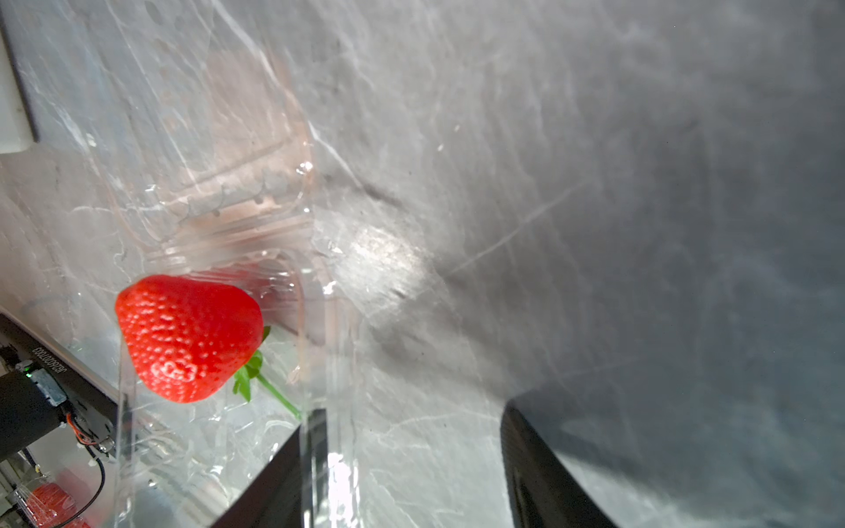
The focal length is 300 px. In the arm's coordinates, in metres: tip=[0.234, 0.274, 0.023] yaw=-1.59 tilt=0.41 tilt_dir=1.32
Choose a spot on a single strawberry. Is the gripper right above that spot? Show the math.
Single strawberry: pixel (190, 338)
Going straight down, the gripper lands at: (429, 397)
Offset right in the image: about -0.074 m
Offset up in the image: about 0.022 m
Image right, in the arm's axes = (cos(yaw), sin(yaw)) = (cos(-1.59), sin(-1.59)) = (-0.019, -1.000)
Image up, in the arm's axes = (-sin(yaw), cos(yaw)) = (1.000, -0.019)
Move = offset right * image right + offset up * image up = -0.074 * (-0.019, -1.000) + 0.022 * (1.000, -0.019) = (0.023, 0.074) m
Target = tip + move = (0.234, 0.274) + (0.023, 0.074) = (0.257, 0.348) m
Length of the move = sqrt(0.023^2 + 0.074^2) = 0.077 m
Lined up (within 0.02 m)? 0.077 >= 0.02, so no
